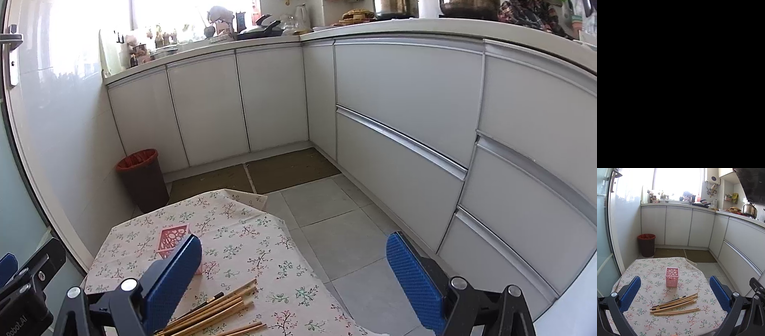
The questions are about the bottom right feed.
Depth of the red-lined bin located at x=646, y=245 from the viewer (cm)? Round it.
111 cm
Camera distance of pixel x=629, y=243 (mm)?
877 mm
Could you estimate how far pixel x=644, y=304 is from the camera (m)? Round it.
0.35 m
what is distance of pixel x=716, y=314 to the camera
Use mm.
337 mm
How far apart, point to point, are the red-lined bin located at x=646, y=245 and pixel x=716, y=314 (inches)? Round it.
44 in
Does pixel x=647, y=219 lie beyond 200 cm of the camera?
nope
